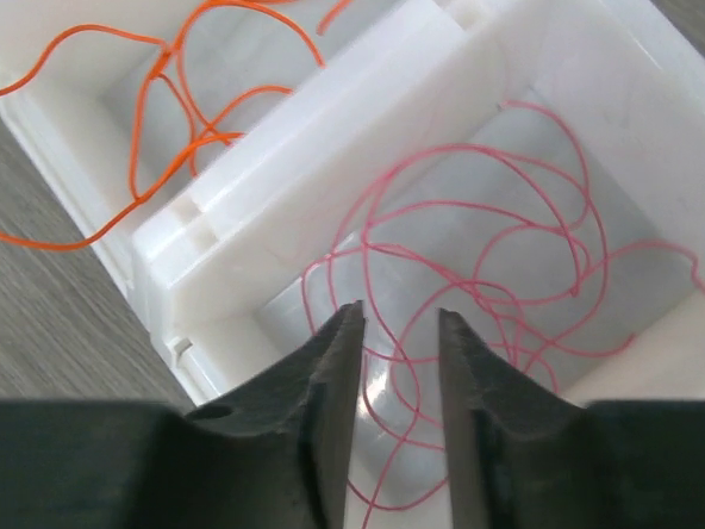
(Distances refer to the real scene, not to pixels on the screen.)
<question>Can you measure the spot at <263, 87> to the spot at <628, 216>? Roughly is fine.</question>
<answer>~16 centimetres</answer>
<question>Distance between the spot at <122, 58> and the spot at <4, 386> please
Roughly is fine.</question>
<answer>~16 centimetres</answer>
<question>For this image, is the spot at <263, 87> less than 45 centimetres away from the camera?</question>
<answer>yes</answer>
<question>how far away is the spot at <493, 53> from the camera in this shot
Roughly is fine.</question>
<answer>~14 centimetres</answer>
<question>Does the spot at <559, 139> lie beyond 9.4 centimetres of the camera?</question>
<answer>yes</answer>
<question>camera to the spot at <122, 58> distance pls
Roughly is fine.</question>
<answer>~23 centimetres</answer>
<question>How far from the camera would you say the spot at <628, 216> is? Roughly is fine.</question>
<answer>~18 centimetres</answer>
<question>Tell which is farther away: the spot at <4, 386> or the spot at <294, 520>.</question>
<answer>the spot at <4, 386></answer>
